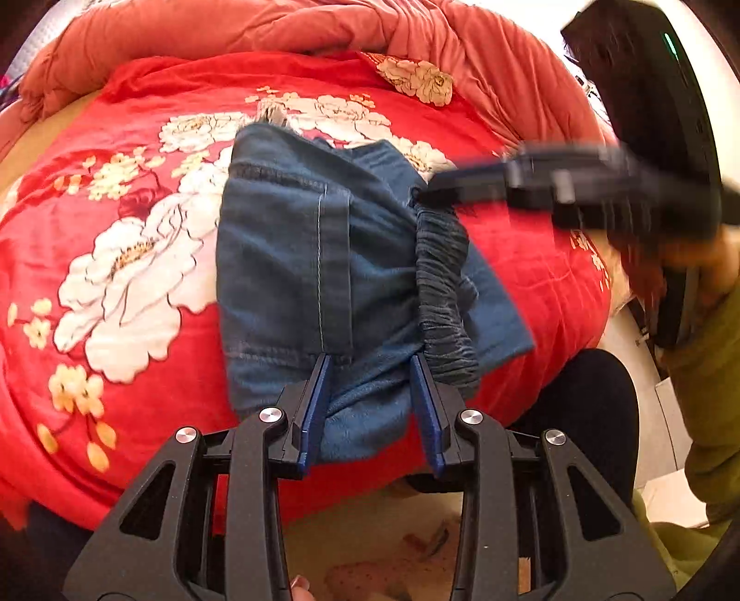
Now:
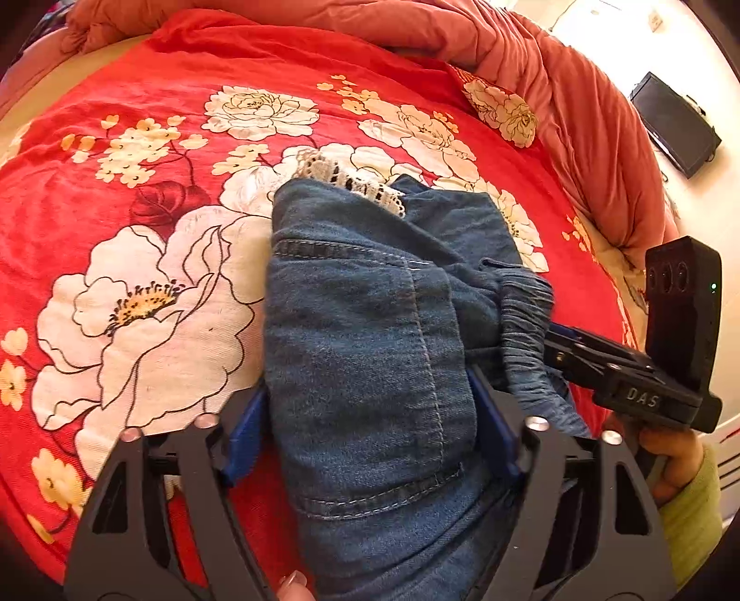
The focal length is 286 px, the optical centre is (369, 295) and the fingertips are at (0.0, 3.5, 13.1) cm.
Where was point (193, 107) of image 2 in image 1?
[150, 139]
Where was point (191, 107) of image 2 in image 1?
[148, 139]
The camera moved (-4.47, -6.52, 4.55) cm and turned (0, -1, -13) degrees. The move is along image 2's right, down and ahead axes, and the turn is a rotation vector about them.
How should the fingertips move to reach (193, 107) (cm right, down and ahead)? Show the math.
Same point in image 1: (150, 139)
Lens distortion: too large to triangulate
Estimated depth ≈ 17.7 cm
Right of the camera ≈ -15.7 cm
Down from the camera ≈ -16.7 cm
Offset = (right, down, depth) - fingertips = (-15.7, -16.7, 17.7) - (0.0, 3.5, 13.1) = (-15.7, -20.2, 4.6) cm
Is that point where the fingertips would close? no
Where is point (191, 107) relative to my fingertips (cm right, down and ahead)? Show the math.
Same point in image 1: (148, 139)
Lens distortion: too large to triangulate
Estimated depth ≈ 17.7 cm
Right of the camera ≈ -16.0 cm
Down from the camera ≈ -16.9 cm
Offset = (right, down, depth) - fingertips = (-16.0, -16.9, 17.7) - (0.0, 3.5, 13.1) = (-16.0, -20.4, 4.6) cm
Is that point where the fingertips would close? no
